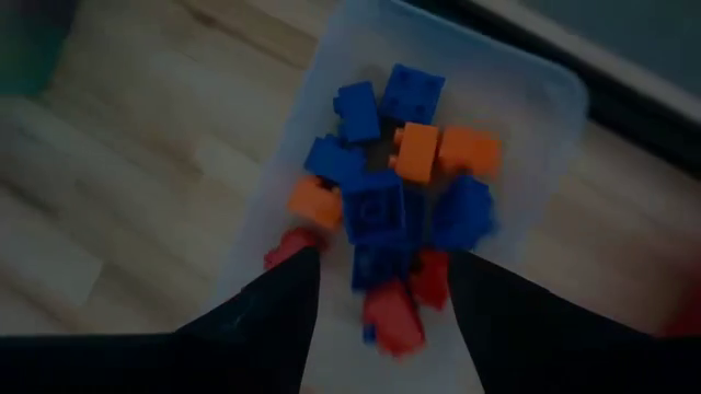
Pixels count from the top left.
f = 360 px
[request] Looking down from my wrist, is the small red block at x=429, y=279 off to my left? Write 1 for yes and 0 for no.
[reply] 0
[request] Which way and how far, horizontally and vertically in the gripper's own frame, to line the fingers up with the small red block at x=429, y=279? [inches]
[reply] 1.2 in right / 2.2 in down
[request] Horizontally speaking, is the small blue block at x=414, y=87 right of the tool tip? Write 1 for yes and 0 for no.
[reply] 1
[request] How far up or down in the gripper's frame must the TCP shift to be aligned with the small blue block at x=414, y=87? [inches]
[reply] 1.7 in up
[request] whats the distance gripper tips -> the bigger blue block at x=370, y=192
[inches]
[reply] approx. 3.2 in
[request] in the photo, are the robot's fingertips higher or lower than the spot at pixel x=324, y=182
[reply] lower
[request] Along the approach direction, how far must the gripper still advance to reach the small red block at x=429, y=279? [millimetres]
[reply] approx. 75 mm
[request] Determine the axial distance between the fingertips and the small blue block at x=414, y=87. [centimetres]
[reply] approx. 12.2 cm
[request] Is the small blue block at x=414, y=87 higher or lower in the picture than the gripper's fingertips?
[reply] higher
